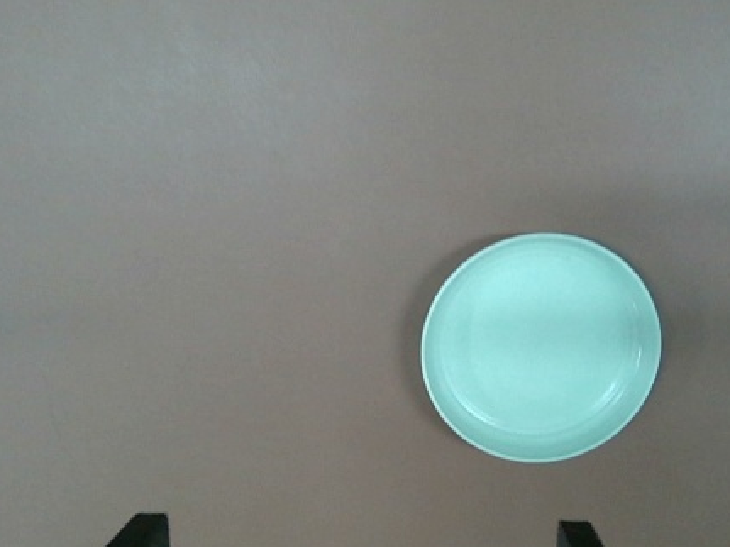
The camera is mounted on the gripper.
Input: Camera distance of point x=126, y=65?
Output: The depth is 54.3 centimetres.
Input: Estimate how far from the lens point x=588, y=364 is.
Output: Its depth is about 55.6 centimetres.
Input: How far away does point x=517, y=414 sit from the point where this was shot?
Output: Around 57.0 centimetres.
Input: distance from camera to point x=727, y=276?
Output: Its depth is about 53.8 centimetres.
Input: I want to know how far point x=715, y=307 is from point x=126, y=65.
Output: Close to 52.8 centimetres.
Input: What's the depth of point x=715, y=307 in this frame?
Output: 54.3 centimetres.
